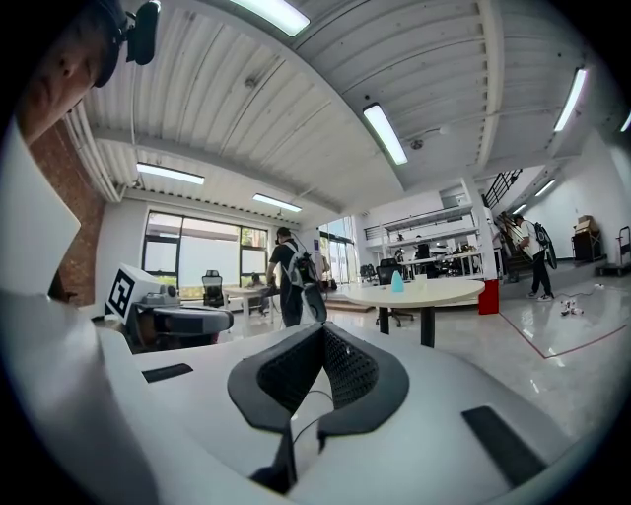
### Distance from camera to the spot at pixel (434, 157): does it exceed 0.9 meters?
Yes.

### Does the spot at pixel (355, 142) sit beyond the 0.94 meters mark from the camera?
Yes.

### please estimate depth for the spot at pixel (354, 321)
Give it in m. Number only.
2.70

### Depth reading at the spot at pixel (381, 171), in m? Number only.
2.82

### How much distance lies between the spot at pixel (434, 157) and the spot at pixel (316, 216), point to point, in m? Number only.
3.85

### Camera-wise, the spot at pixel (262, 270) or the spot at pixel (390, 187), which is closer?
spot at pixel (390, 187)

